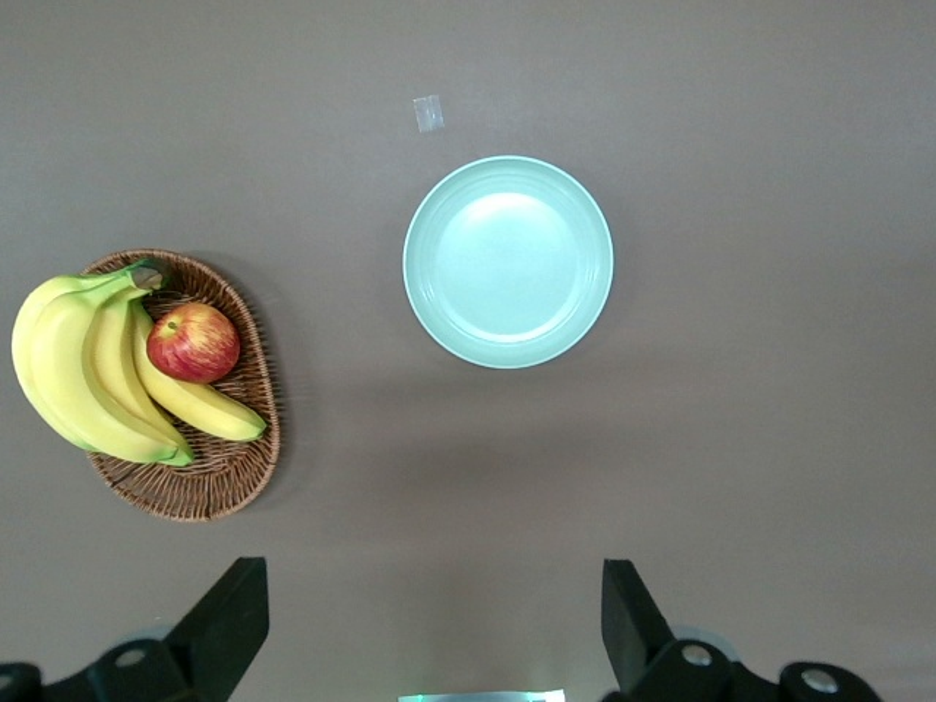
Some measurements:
Question: sideways offset the red apple near <193, 341> vs gripper
Answer: 24.1 centimeters to the left.

Question: How far forward must the end effector still travel before its fingertips draw even with the red apple near <193, 341>?
Answer: 34.8 centimeters.

